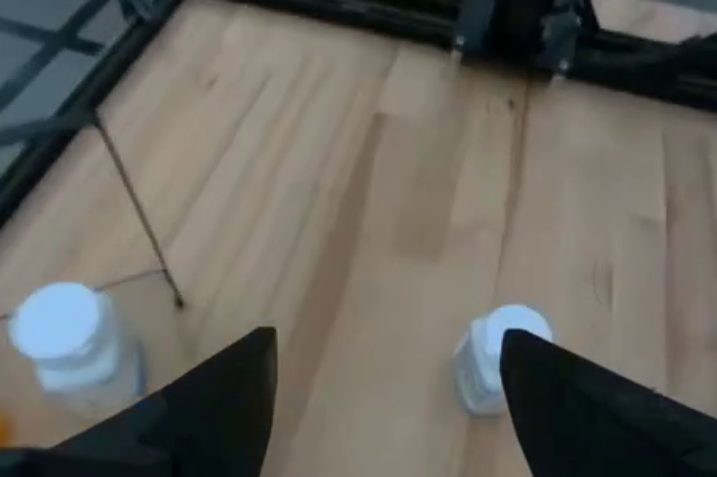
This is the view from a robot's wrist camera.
- Edge to edge, how wide is the white cap seen at (54, 327) (centimeters)?
- Approximately 4.0 cm
- Check which of the white cap seen at (54, 327) and the white bottle seen at (478, 355) is farther from the camera.
- The white bottle
